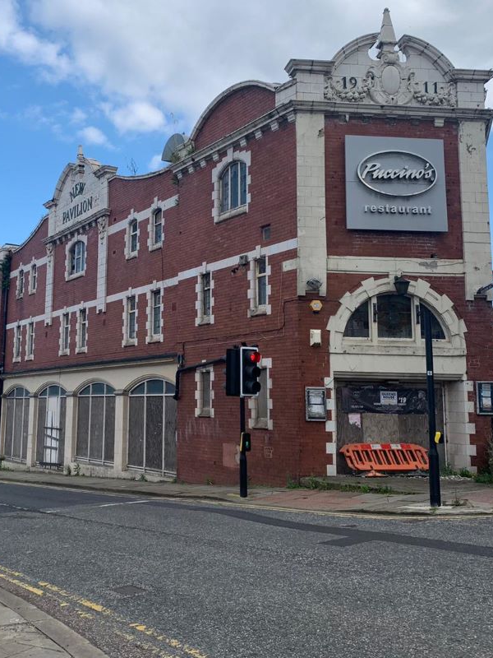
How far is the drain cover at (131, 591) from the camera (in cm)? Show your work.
Endpoints: (112, 589), (146, 589)
True span ≈ 37.7 cm
Span in the image = 146 - 112 = 34 px
Focal length ≈ 690 px
Distance = focal length · true span / span in the image = 690 · 37.7 / 34 = 765.1 cm
